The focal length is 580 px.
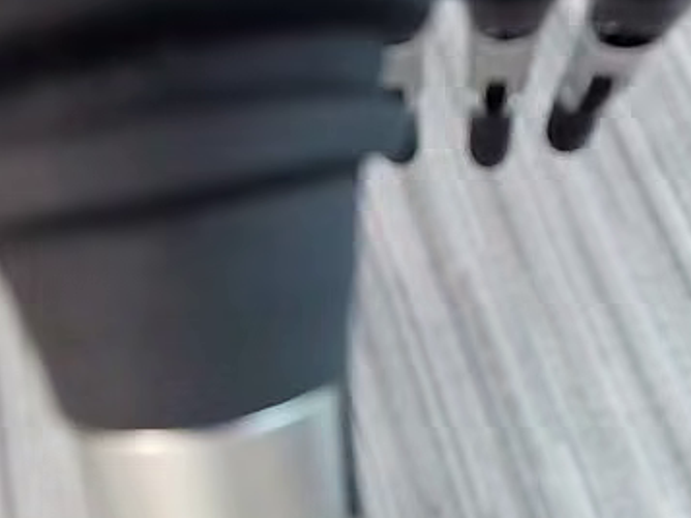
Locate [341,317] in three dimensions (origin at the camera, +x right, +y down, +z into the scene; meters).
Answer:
(0.000, 0.005, 0.052)

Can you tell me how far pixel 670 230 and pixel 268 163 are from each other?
0.603 m

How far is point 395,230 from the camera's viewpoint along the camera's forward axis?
0.675 metres

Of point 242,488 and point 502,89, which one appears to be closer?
point 242,488

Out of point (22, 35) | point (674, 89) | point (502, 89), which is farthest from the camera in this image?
point (674, 89)

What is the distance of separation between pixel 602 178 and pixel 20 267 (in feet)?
2.052

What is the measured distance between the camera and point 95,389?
1.84 inches

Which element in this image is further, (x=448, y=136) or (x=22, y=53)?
(x=448, y=136)

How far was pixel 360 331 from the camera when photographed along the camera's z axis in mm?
659

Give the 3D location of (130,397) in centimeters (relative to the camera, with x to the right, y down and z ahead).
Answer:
(-1.6, 1.1, 4.6)

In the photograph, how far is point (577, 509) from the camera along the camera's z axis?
51.3cm

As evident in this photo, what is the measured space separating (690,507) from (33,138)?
0.588m

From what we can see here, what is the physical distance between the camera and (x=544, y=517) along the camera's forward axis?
523 mm

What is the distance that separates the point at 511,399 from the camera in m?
0.566

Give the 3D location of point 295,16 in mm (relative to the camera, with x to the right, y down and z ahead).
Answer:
(-3, -17, 43)

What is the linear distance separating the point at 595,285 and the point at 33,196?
59.0cm

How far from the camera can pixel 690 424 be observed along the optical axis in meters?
0.496

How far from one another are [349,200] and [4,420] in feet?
3.143

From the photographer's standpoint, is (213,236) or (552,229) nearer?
(213,236)

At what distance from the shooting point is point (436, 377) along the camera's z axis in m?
0.605

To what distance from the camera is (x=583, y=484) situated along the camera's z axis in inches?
20.39

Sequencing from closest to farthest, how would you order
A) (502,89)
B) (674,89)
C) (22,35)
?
(22,35), (502,89), (674,89)
